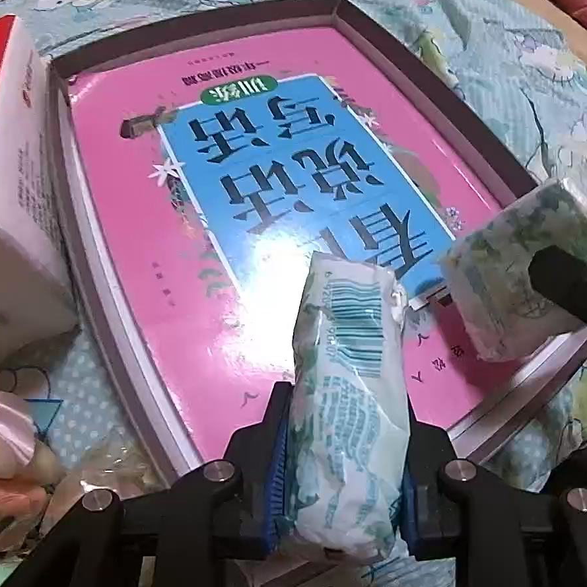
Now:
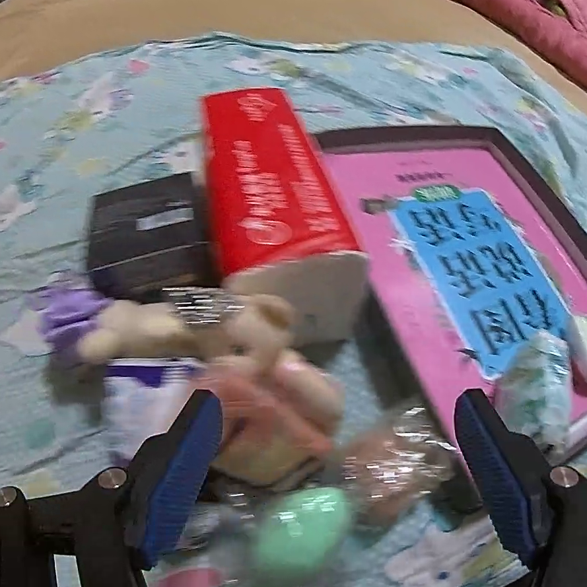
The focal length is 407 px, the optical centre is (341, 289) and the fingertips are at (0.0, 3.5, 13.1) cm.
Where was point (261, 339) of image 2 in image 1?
out of view
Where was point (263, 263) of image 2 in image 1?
out of view
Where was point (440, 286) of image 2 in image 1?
[215, 222]
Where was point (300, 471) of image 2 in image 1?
[3, 534]
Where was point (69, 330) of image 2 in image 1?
out of view
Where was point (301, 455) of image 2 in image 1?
out of view
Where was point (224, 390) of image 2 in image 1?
out of view
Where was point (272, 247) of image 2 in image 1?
out of view
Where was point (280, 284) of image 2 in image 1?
out of view
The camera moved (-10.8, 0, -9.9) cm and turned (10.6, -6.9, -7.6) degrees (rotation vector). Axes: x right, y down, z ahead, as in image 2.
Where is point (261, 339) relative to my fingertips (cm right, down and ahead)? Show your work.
Same point in image 1: out of view, so can't triangulate
Depth by eye: about 16.8 cm
Right of the camera = (x - centre x) * depth / focal length = (261 - 341) * 16.8 / 407 = -3.3 cm
Down from the camera = (y - centre y) * depth / focal length = (339 - 289) * 16.8 / 407 = 2.1 cm
From the fingertips = (right, down, depth) - fingertips = (-3.3, 2.1, 16.8) - (0.0, 3.5, 13.1) = (-3.3, -1.4, 3.7) cm
Is that point where the fingertips would close? no
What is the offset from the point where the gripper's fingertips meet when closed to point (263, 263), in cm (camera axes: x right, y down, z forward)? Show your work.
Same point in image 1: out of view, so can't triangulate
Depth by eye: about 18.3 cm
Right of the camera = (x - centre x) * depth / focal length = (263 - 341) * 18.3 / 407 = -3.5 cm
Down from the camera = (y - centre y) * depth / focal length = (263 - 289) * 18.3 / 407 = -1.2 cm
From the fingertips = (right, down, depth) - fingertips = (-3.5, -1.2, 18.3) - (0.0, 3.5, 13.1) = (-3.5, -4.7, 5.2) cm
Is that point where the fingertips would close? no
